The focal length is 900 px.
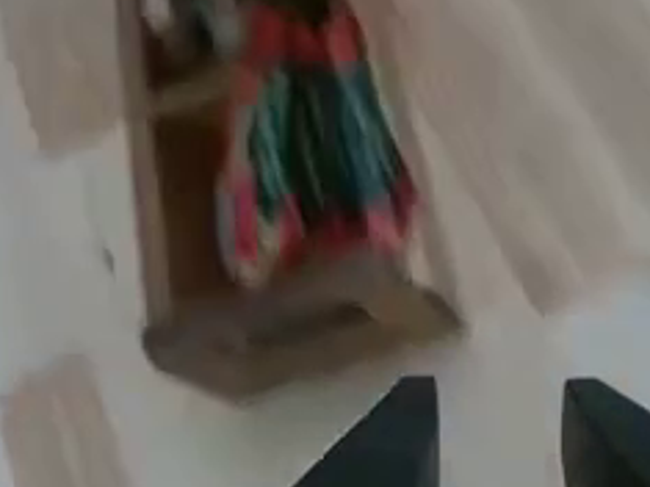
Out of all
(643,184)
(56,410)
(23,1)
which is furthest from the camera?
(23,1)

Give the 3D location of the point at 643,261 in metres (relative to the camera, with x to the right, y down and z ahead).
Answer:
(0.093, 0.005, 0.255)

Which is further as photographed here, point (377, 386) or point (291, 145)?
point (377, 386)

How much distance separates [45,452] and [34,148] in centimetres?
11.8

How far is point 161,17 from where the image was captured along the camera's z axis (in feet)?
0.945

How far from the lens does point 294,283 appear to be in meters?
0.225

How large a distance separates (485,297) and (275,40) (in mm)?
97

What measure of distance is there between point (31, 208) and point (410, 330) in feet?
0.534

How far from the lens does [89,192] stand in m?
0.339

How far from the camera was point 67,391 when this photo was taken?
1.024 feet

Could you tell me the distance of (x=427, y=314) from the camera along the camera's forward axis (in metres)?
0.257

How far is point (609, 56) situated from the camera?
0.282 m

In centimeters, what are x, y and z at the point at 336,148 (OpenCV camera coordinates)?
(0.4, -2.5, 23.4)

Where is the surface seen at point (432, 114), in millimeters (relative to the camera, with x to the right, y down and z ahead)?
(37, -43, 298)

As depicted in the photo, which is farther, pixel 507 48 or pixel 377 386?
pixel 507 48

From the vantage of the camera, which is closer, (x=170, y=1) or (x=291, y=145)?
(x=291, y=145)

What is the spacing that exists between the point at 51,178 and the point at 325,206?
0.157 meters

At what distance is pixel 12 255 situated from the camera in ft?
1.120

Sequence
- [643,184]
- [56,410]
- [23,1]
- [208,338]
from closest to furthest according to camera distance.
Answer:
[208,338], [643,184], [56,410], [23,1]

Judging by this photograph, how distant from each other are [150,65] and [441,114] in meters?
0.094

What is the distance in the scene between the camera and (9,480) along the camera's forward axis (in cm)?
30.8

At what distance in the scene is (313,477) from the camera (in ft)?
0.257

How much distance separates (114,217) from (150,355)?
4.07 inches
